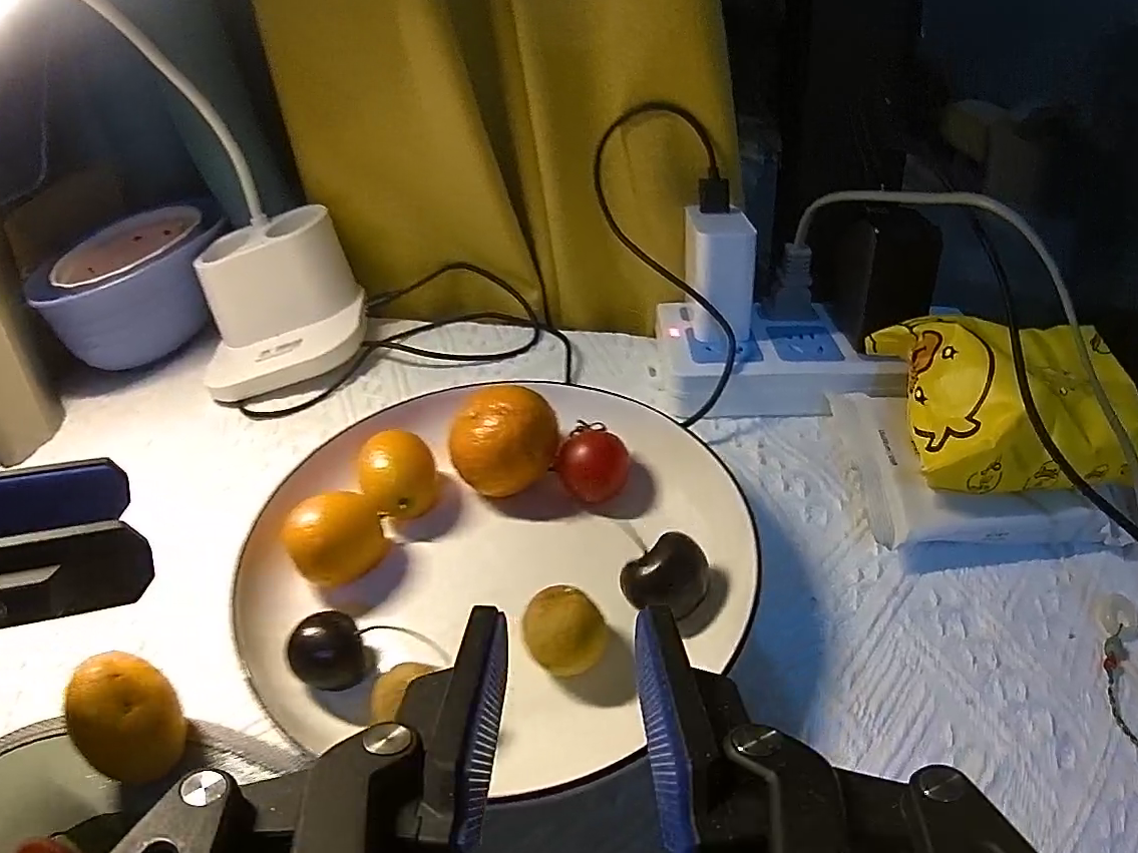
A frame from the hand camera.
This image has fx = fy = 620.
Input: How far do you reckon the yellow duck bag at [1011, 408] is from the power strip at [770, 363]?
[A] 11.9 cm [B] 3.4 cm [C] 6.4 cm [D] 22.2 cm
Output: A
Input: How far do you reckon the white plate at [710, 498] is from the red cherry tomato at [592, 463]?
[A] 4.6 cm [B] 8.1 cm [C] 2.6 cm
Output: A
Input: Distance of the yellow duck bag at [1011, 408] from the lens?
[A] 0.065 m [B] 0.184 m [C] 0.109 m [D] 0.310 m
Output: B
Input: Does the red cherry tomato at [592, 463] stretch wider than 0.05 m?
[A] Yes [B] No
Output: B
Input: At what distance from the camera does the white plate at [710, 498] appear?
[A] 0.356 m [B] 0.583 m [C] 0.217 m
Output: C
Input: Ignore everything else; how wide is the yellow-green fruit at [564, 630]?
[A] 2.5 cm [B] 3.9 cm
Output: A
